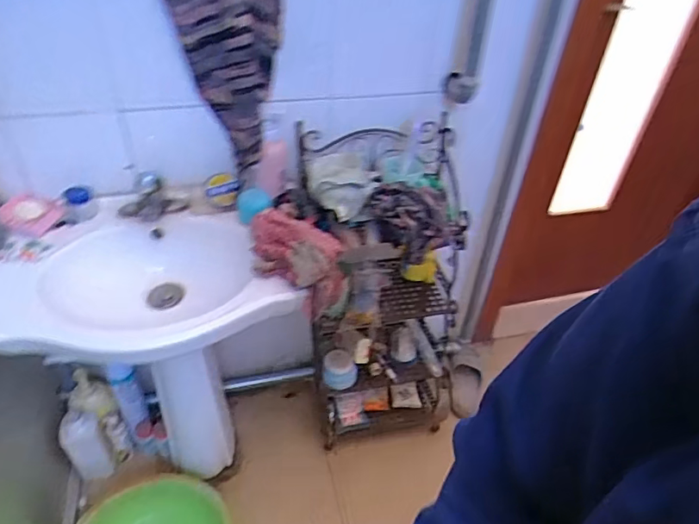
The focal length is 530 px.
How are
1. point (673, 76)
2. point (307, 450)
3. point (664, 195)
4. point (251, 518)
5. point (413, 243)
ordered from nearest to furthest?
point (413, 243) → point (251, 518) → point (307, 450) → point (673, 76) → point (664, 195)

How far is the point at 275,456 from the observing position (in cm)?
141.9

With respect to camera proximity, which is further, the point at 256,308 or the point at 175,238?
the point at 175,238

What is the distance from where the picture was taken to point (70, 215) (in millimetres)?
1005

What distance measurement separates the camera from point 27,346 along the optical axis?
80.6 centimetres

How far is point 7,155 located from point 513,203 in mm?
1245

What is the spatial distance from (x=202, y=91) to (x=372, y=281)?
22.59 inches

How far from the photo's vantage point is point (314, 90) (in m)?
1.573

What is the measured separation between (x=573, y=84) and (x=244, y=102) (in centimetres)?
100.3

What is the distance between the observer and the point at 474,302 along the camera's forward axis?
1.701 m

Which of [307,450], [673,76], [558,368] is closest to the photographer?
[558,368]

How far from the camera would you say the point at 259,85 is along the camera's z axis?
3.267 feet

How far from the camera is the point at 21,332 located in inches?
31.76

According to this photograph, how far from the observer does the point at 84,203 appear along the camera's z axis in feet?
3.339

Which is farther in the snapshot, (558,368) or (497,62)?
(497,62)

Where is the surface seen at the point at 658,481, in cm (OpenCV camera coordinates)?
(13.6, 9.6, 23.2)

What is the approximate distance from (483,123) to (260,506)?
107.8 centimetres

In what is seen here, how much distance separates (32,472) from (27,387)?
0.752ft

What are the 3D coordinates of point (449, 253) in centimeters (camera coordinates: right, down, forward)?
(22.1, -1.8, 116.6)

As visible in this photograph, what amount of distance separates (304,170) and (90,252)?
441 mm

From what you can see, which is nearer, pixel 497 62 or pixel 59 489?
pixel 497 62

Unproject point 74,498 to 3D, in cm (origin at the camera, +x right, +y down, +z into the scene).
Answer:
(-68.5, 58.9, 131.5)

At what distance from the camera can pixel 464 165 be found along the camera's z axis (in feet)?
4.129
